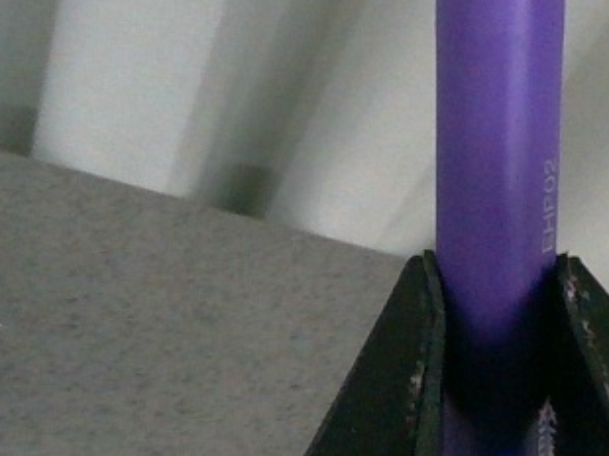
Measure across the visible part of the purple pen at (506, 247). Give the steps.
True span: about 1.4 cm
Endpoints: (436, 247), (554, 247)
Apparent span = 554 - 436 = 118 px
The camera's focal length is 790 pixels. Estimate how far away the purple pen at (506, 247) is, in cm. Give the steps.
Depth = focal length * true span / apparent span = 790 * 1.4 / 118 = 9.4 cm
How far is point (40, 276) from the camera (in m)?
0.363
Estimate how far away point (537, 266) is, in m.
0.090
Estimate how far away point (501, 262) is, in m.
0.089
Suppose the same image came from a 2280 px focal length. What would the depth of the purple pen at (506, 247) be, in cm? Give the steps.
Depth = focal length * true span / apparent span = 2280 * 1.4 / 118 = 27.1 cm
